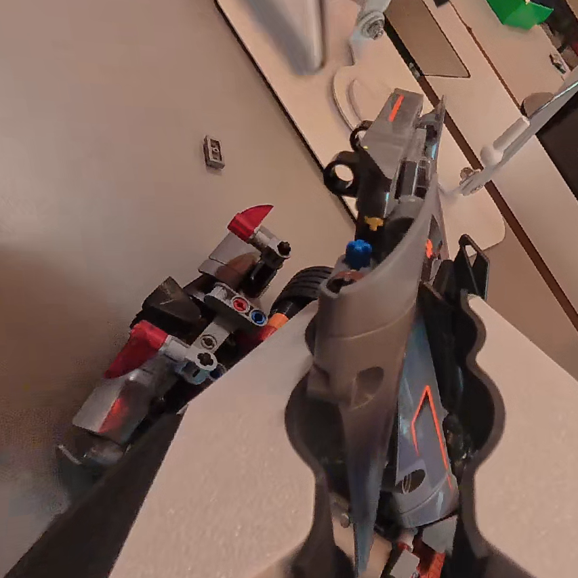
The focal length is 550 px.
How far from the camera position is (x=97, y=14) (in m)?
0.308

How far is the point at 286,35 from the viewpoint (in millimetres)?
99

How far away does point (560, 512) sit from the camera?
0.066 meters

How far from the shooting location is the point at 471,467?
7.6 cm

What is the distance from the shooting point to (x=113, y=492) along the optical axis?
0.267 feet

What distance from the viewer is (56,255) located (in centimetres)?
22.9

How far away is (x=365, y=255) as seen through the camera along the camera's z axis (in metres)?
0.100
